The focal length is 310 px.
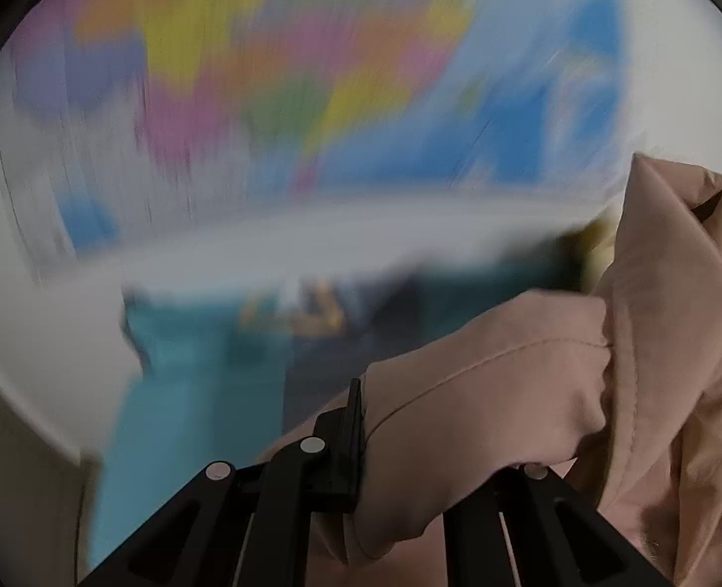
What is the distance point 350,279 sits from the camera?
1.357 ft

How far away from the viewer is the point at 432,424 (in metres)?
0.072

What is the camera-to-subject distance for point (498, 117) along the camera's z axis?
0.282 m

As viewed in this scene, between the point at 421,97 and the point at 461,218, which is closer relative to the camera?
the point at 421,97

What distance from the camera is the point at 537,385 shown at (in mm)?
71

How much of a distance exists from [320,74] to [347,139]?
83 millimetres

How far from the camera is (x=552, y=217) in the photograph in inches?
13.66

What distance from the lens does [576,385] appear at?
0.235 feet

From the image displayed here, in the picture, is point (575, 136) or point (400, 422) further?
point (575, 136)

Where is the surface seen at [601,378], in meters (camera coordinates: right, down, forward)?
(0.079, 0.027, 0.075)

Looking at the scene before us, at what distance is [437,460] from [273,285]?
1.265ft

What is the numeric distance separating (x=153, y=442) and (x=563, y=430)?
0.365 m

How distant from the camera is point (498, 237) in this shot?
0.375m

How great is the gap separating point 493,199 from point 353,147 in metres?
0.182

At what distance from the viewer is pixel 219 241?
375 mm

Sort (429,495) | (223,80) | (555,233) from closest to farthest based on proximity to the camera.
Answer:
1. (429,495)
2. (223,80)
3. (555,233)

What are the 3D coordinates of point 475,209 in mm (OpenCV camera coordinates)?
(143, -107, 355)

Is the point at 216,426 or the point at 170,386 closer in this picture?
the point at 216,426

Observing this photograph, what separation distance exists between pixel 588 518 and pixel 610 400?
49 millimetres

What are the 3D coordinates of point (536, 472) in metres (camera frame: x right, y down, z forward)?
(0.045, 0.045, 0.059)

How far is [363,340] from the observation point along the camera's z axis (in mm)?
357

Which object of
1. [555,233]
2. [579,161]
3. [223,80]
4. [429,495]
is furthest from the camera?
[555,233]

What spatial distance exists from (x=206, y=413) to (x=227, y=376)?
0.055 metres
